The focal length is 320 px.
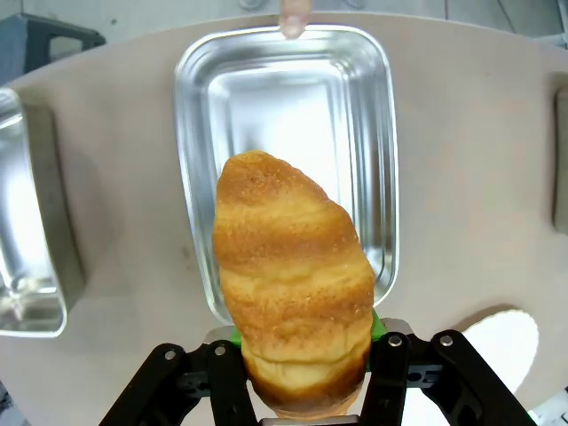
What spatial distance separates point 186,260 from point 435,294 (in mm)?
228

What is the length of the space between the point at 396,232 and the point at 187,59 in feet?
0.532

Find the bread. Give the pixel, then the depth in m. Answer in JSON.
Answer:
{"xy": [293, 284], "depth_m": 0.098}

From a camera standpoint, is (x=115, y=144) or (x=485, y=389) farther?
(x=115, y=144)

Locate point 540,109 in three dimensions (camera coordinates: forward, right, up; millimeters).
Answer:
(247, 270, 114)

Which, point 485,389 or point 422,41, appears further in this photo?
point 422,41

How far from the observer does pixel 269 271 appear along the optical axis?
98 millimetres

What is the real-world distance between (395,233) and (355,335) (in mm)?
112

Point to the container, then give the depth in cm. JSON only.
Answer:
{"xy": [284, 98], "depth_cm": 21.9}

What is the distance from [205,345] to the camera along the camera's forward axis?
113 millimetres

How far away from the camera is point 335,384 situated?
3.89 inches

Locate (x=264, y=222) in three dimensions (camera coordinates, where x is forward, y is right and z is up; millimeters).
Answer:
(98, -6, -1)

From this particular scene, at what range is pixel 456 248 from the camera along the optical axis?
27.1 centimetres

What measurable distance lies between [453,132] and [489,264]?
0.142m

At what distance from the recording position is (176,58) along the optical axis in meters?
0.205

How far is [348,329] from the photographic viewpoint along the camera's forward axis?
0.099m

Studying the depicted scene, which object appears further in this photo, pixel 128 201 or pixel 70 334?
pixel 70 334

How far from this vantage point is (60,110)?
0.652 ft

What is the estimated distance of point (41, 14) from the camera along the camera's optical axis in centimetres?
83.0
